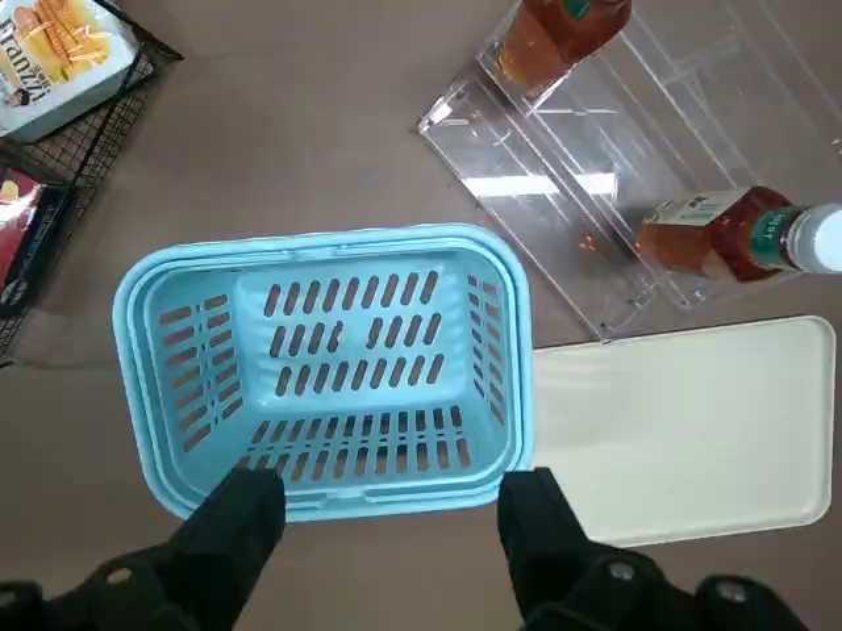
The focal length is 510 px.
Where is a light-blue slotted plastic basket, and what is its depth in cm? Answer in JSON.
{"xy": [355, 364], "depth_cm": 58.0}
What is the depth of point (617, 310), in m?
0.57
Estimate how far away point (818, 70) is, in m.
0.53
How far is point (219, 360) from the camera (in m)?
0.52
